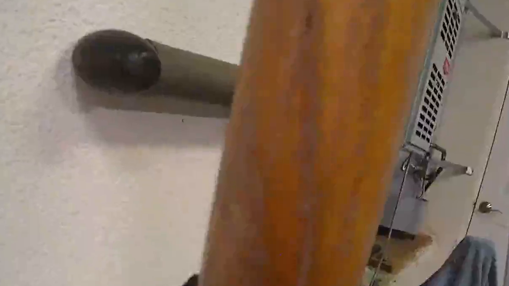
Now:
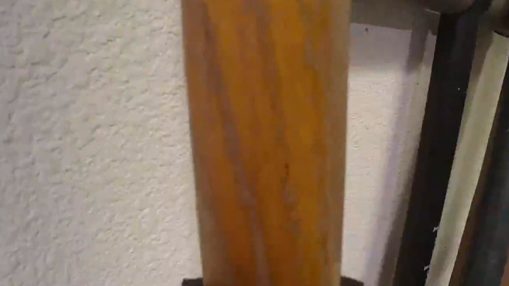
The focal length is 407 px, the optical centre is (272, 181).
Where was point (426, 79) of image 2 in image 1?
hidden
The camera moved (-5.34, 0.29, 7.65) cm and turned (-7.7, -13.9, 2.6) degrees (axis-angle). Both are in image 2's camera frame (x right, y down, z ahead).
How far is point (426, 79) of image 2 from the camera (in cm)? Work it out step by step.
Same point in image 1: hidden, so can't triangulate
Depth by eye ≈ 33.7 cm
